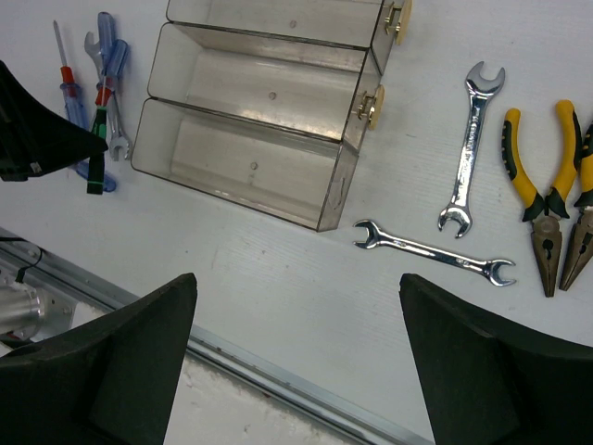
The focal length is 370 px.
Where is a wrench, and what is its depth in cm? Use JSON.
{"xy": [483, 88], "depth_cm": 32.0}
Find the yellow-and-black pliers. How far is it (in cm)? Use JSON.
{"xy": [544, 212], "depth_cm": 29.9}
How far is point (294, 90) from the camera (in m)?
0.383
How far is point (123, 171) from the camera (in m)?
0.468
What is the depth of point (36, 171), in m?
0.324
